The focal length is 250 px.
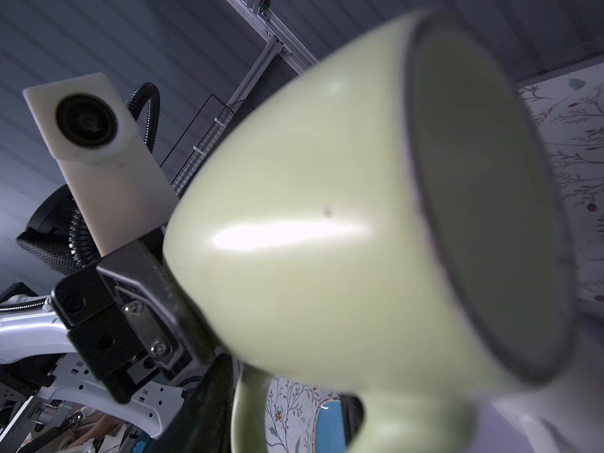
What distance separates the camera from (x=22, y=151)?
54.4 cm

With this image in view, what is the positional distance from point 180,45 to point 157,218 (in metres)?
0.687

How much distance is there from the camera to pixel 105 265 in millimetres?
102

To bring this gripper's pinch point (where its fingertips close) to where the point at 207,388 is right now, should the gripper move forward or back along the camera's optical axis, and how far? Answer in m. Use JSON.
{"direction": "back", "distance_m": 0.022}

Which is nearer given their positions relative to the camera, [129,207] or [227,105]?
[129,207]

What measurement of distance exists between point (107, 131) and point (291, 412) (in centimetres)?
46.7

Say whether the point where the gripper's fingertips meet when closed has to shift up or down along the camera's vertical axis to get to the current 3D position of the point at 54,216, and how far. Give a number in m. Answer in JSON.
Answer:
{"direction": "up", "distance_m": 0.055}

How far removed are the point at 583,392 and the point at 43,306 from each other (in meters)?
0.461

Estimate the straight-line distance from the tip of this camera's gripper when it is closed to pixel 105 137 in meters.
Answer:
0.123

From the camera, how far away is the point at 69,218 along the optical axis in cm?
16.8

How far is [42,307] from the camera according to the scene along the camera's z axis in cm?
27.2

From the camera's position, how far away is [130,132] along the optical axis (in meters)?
0.119

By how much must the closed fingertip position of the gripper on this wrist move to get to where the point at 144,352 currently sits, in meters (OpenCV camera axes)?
(-0.073, 0.012, 0.030)

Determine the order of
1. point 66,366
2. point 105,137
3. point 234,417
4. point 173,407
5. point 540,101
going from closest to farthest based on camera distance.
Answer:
point 234,417 → point 105,137 → point 66,366 → point 540,101 → point 173,407

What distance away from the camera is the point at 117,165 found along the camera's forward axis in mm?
119

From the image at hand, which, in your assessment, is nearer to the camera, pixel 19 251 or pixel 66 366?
pixel 66 366

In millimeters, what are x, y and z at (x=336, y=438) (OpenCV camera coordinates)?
(29, 170, 224)

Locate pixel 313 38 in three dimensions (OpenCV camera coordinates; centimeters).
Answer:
(2.8, -45.5, 64.9)

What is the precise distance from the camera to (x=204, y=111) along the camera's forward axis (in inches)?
26.09

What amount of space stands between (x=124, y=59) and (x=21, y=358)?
61.3 centimetres

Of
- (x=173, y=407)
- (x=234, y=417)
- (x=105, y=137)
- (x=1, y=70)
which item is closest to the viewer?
(x=234, y=417)

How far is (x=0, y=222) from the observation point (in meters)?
0.549

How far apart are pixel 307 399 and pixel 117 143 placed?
0.439 meters

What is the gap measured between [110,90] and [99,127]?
0.66 inches

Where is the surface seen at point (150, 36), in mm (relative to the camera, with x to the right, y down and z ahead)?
(-376, -442, 597)

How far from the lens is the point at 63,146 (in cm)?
10.2

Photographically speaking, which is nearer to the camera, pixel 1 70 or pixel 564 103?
pixel 564 103
